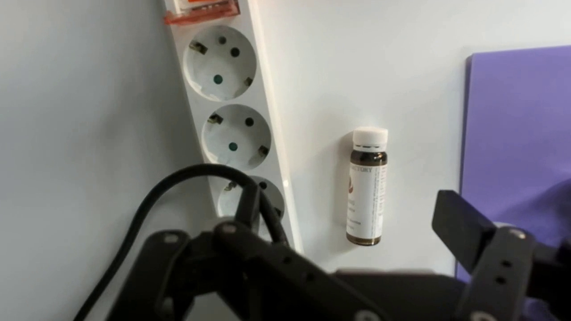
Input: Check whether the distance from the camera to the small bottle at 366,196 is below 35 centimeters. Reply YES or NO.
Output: YES
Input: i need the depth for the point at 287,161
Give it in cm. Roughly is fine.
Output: Roughly 23 centimeters
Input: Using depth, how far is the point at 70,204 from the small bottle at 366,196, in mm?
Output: Roughly 215 millimeters
